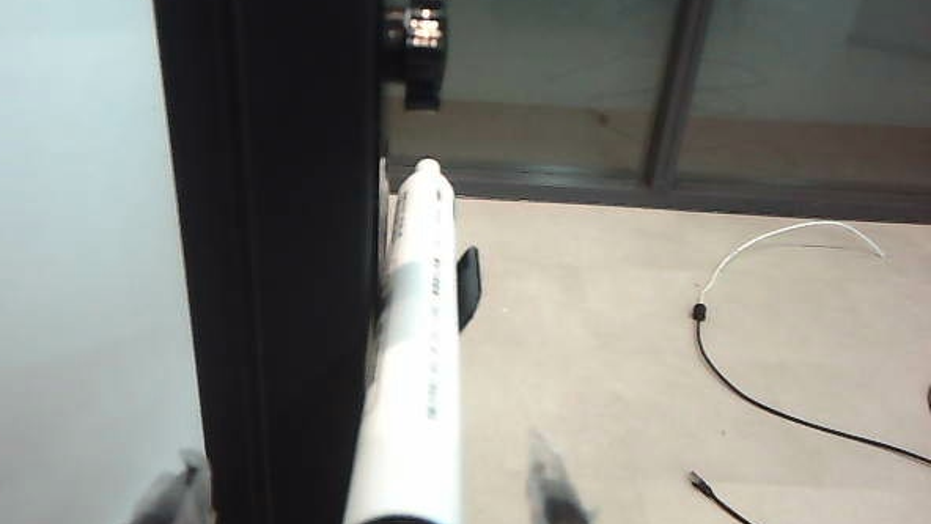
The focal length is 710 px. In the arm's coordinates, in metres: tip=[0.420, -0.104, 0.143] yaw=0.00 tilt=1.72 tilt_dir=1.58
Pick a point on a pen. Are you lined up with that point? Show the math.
Pen: pixel (411, 375)
Where the gripper would land if lowered straight down: (369, 479)
Offset right in the image: about 0.005 m
Offset up in the image: about 0.017 m
Image right, in the arm's axes = (cos(yaw), sin(yaw)) = (cos(0.00), sin(0.00)) = (1.000, 0.000)
Image up, in the arm's axes = (-sin(yaw), cos(yaw)) = (0.000, 1.000)
Move = offset right * image right + offset up * image up = 0.005 * (1.000, 0.000) + 0.017 * (0.000, 1.000) = (0.005, 0.017) m
Target = tip + move = (0.420, -0.104) + (0.005, 0.017) = (0.425, -0.087) m
Distance to move = sqrt(0.005^2 + 0.017^2) = 0.018 m
Lined up (within 0.02 m)? 0.018 < 0.02, so yes
